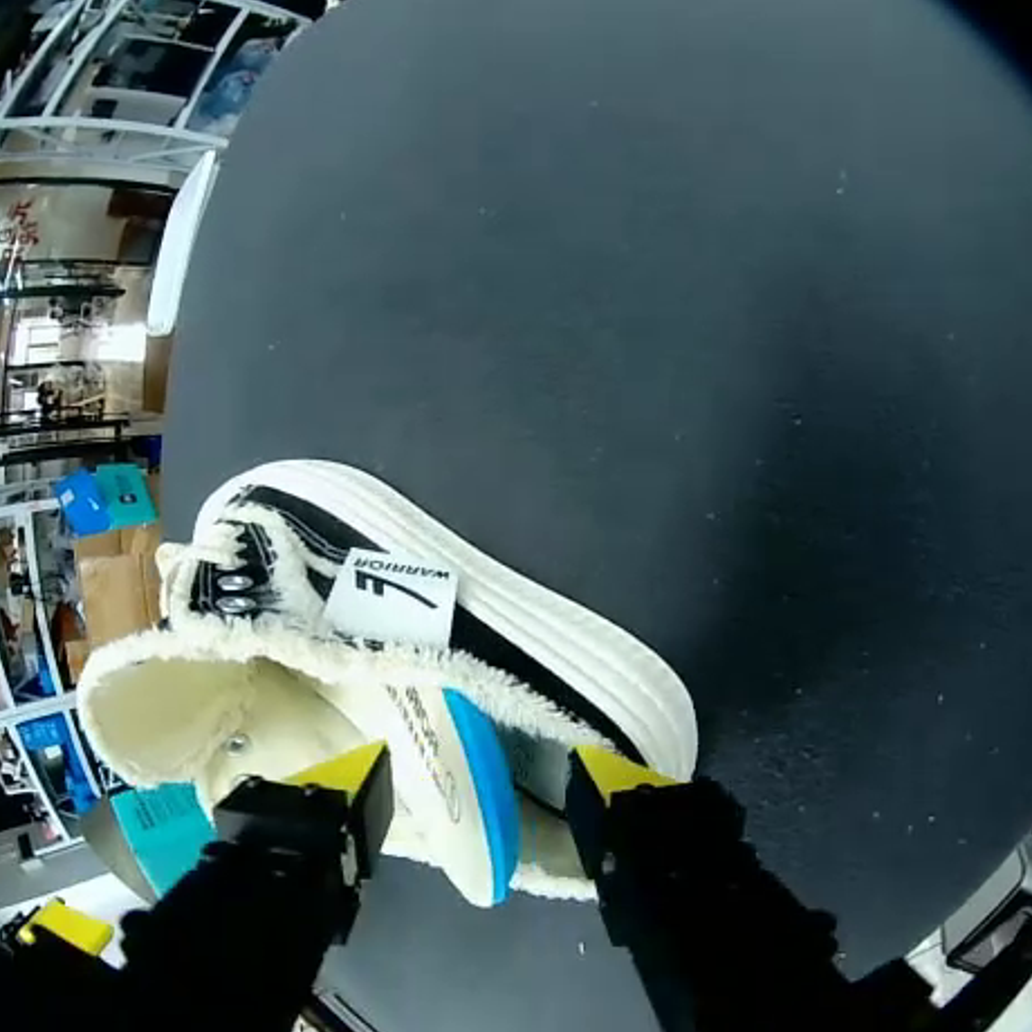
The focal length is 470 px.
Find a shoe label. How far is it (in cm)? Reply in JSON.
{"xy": [389, 597], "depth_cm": 12.8}
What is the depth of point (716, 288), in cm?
10.4
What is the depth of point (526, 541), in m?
0.158
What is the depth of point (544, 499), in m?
0.152
